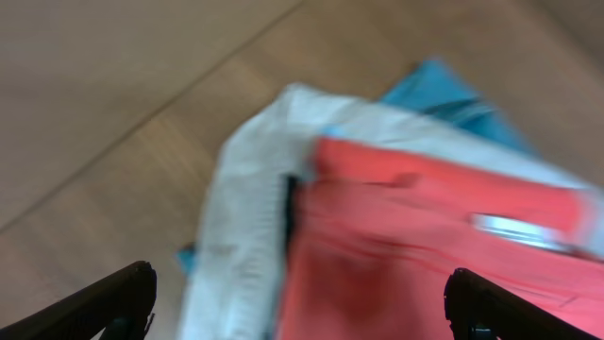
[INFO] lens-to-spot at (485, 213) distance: 0.186 meters
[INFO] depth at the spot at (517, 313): 0.066 meters
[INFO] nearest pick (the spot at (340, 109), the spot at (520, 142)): the spot at (340, 109)
